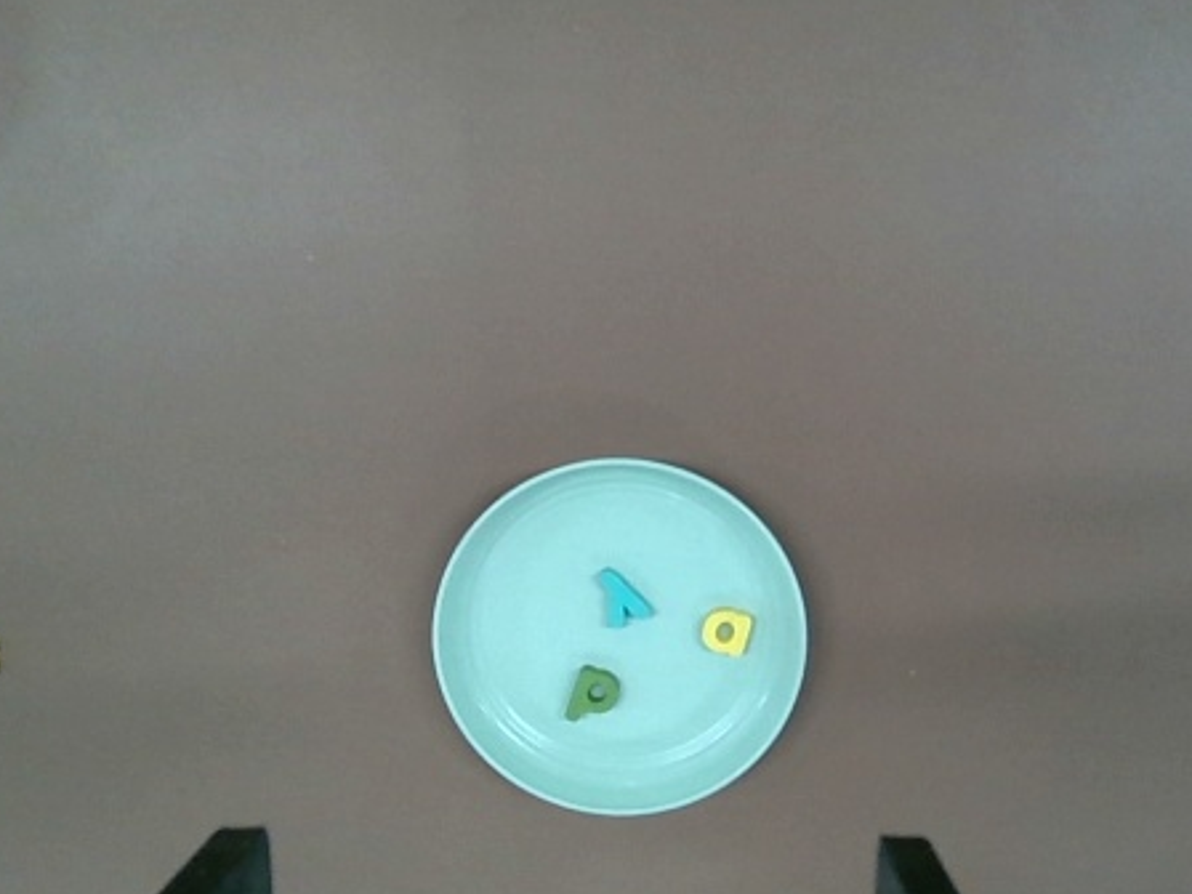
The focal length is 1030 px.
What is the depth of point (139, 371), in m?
0.549
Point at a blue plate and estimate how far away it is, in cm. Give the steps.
Pixel: (533, 610)
Edge pixels: (435, 637), (807, 637)
Size in the image = 807 − 435 = 372 px
Real size ≈ 19.8 cm
Depth = focal length × real size / size in the image = 1030 × 19.8 / 372 = 54.8 cm
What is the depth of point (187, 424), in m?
0.553
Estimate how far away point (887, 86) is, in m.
0.513
